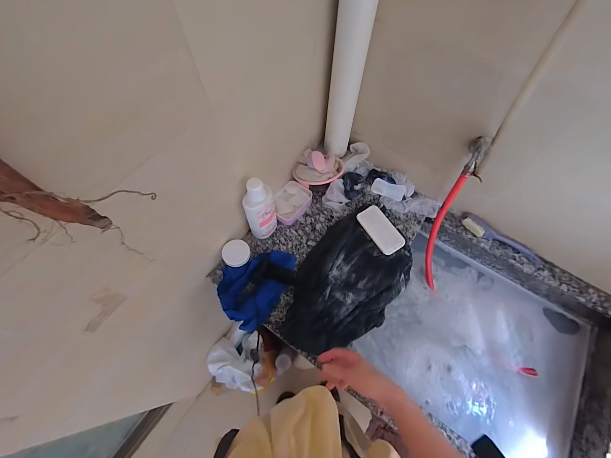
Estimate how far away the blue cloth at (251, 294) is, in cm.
66.2
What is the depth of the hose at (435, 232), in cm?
73.6
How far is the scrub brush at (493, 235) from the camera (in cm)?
73.4
